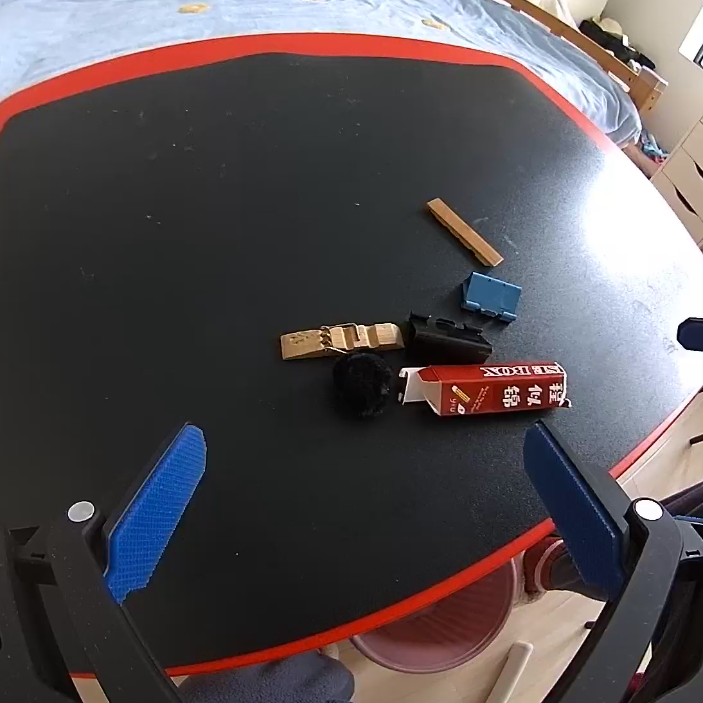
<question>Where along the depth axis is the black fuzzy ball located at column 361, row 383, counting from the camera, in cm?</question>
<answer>16.3 cm</answer>
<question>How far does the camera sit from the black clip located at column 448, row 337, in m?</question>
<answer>0.185 m</answer>
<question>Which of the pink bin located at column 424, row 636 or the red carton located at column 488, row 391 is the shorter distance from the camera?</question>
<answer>the red carton</answer>
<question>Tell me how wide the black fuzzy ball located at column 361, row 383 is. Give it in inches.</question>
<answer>1.1 in</answer>
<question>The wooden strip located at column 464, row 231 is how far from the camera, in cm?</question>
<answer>24.1 cm</answer>
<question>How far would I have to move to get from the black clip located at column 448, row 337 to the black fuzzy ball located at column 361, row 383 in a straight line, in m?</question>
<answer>0.050 m</answer>
